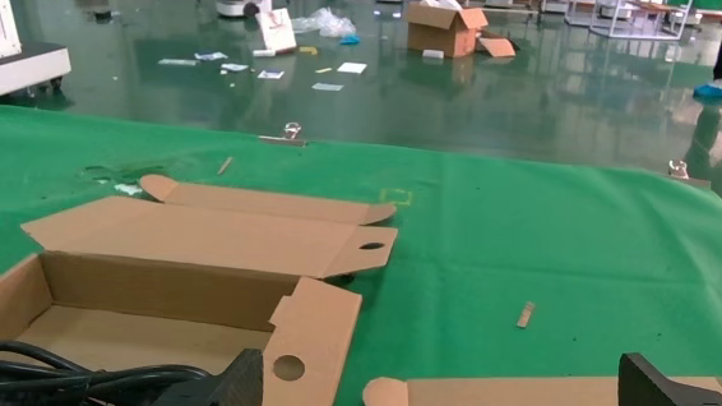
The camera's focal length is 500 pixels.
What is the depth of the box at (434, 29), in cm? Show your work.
Actual span ~ 55.0 cm
Edge pixels: (408, 27), (474, 34)
Span in pixels = sqrt((474 - 408)**2 + (34 - 27)**2) = 66 px
Depth = focal length * actual span / span in pixels = 500 * 55.0 / 66 = 416.7 cm
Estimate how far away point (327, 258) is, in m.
0.442
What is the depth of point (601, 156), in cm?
261.3
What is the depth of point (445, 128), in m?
2.836
